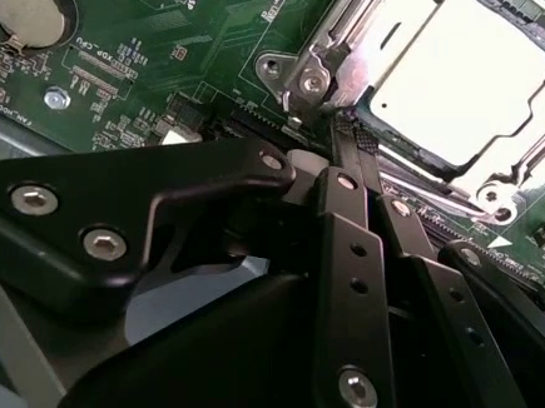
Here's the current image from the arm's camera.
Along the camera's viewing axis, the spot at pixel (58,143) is 171 millimeters out.
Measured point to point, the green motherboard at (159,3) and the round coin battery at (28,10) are 36 millimeters apart.
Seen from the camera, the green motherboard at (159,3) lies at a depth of 141 millimeters.
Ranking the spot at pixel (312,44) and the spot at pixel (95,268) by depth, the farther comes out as the spot at pixel (312,44).
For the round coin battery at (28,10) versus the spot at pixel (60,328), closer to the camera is the spot at pixel (60,328).
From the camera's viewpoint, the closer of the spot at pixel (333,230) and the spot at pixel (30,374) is the spot at pixel (30,374).
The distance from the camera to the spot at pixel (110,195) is 84 millimeters.
